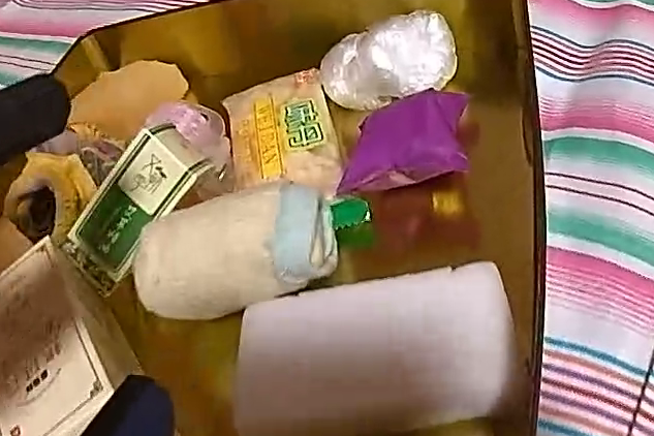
After turning the image 90 degrees clockwise, is the yellow snack packet at pixel [284, 126] below or above the purple foil sachet at pixel [408, 142]? Answer in JSON.
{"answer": "above"}

If the yellow snack packet at pixel [284, 126] were perfectly sharp in this shot, would any blur on the white foam block at pixel [377, 353] come from it being in front of the focus or behind the focus? Answer in JSON.
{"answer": "in front of the focus"}

